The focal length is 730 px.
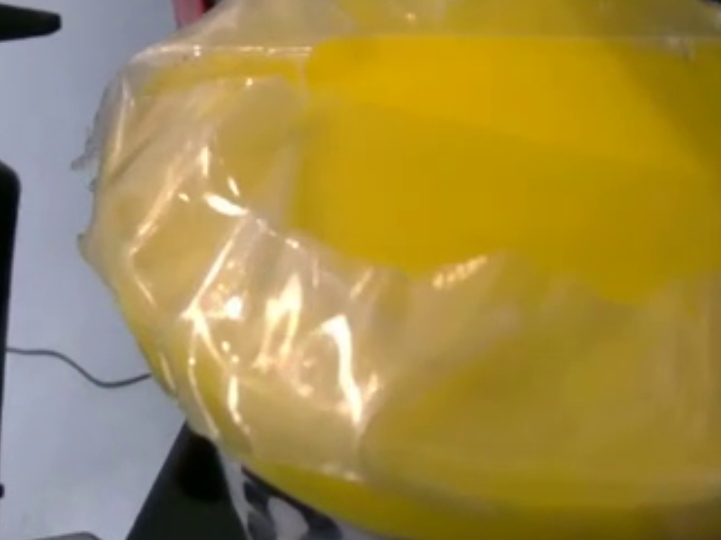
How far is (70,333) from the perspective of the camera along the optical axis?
1.332 m

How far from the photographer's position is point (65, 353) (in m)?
1.309

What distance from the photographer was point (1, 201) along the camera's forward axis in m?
0.588

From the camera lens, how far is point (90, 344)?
131.9cm

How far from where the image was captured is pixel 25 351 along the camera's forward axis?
131.6 centimetres

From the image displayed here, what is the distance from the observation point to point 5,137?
5.305 ft

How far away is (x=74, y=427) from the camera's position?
4.080ft
